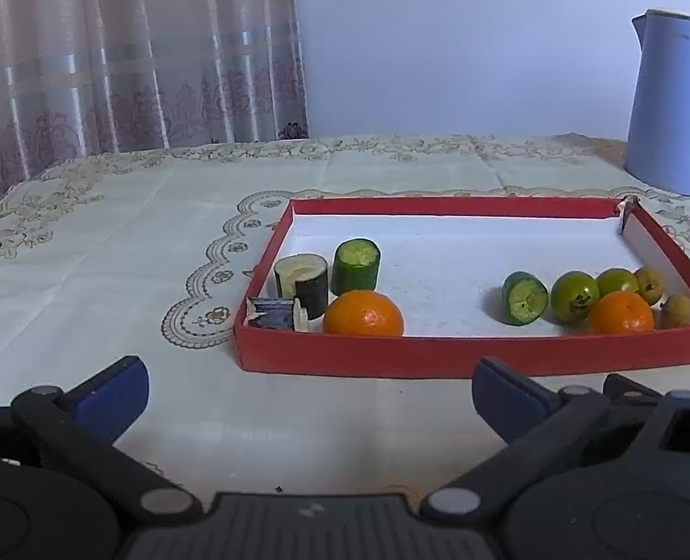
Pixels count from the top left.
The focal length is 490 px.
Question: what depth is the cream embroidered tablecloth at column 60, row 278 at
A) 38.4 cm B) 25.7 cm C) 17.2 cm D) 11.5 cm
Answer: A)

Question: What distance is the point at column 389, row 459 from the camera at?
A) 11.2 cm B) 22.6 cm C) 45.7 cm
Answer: B)

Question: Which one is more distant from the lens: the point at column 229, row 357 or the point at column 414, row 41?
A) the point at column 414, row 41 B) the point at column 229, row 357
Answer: A)

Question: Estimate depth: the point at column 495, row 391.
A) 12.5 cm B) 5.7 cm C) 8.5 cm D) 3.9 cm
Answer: A)

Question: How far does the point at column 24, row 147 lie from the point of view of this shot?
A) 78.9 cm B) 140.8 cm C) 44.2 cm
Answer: A)

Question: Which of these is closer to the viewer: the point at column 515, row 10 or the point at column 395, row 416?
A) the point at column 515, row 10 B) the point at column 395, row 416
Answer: B)

